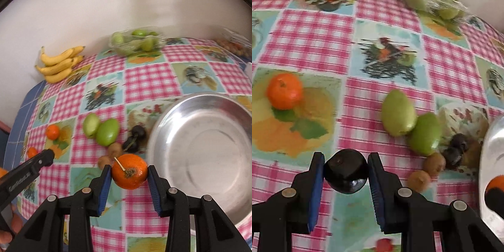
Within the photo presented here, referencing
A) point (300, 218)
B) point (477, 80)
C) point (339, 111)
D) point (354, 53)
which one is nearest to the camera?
point (300, 218)

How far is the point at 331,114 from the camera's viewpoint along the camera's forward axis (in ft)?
0.677

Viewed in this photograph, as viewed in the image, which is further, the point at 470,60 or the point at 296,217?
the point at 470,60

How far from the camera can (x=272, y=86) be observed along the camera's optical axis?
0.164 meters

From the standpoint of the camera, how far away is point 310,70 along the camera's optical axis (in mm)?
218

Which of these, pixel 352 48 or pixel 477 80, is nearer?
pixel 352 48

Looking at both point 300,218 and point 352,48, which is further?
point 352,48

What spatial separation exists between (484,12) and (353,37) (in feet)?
1.510

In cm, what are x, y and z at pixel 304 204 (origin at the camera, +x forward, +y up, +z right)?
(7.0, -3.4, -3.0)

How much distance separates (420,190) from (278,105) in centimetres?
17.4

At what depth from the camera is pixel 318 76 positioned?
219 millimetres

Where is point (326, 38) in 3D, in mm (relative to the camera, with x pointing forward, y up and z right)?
(243, 128, -72)

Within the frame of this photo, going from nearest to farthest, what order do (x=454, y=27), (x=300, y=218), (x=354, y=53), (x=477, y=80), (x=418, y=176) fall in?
(x=300, y=218), (x=418, y=176), (x=354, y=53), (x=477, y=80), (x=454, y=27)

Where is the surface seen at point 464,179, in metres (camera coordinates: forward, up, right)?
(0.228, -0.073, 0.120)

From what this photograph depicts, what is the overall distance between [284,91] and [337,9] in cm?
20.2

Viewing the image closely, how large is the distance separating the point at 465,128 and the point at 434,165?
0.099 m

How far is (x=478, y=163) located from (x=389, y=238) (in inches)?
6.46

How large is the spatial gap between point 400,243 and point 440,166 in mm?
96

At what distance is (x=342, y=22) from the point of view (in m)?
0.264

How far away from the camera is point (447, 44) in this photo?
320 millimetres

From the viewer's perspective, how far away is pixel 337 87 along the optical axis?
22.1 centimetres

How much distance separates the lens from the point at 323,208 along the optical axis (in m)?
0.168

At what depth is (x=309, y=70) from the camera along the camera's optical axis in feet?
0.714
